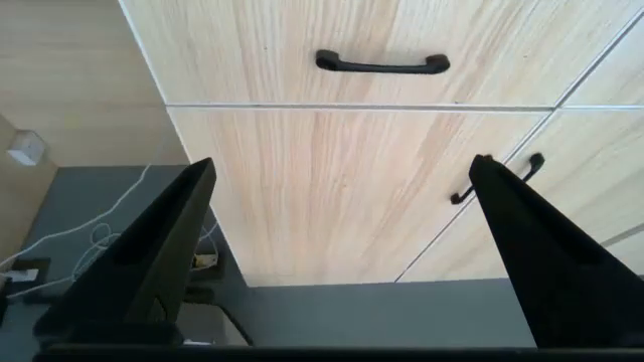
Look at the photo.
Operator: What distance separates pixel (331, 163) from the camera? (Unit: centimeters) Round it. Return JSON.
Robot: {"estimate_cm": 49}
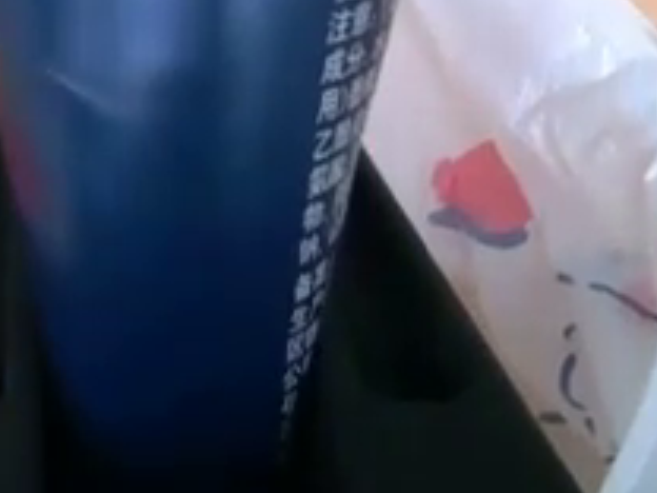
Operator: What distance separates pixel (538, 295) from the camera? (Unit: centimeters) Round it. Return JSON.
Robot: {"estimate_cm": 21}
